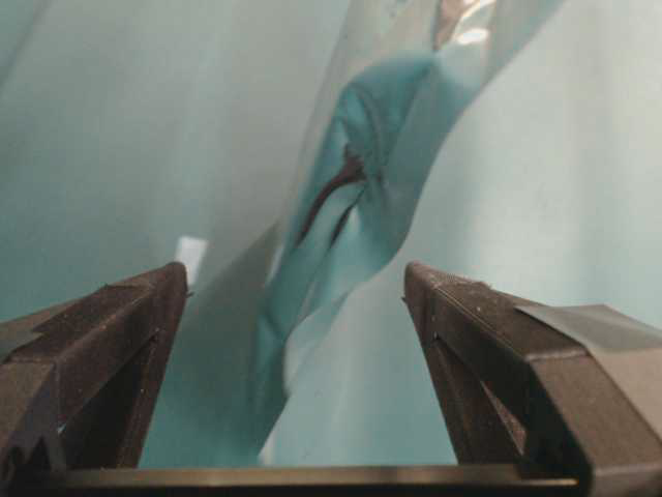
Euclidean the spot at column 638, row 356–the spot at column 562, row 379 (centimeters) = 1.3
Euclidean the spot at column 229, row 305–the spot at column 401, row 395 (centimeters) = 6.2
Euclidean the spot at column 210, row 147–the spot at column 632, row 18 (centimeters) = 23.9
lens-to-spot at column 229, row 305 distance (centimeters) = 21.5
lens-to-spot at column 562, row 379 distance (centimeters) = 8.4
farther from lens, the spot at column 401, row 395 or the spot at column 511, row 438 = spot at column 401, row 395
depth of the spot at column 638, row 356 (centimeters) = 8.8
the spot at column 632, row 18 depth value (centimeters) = 34.1
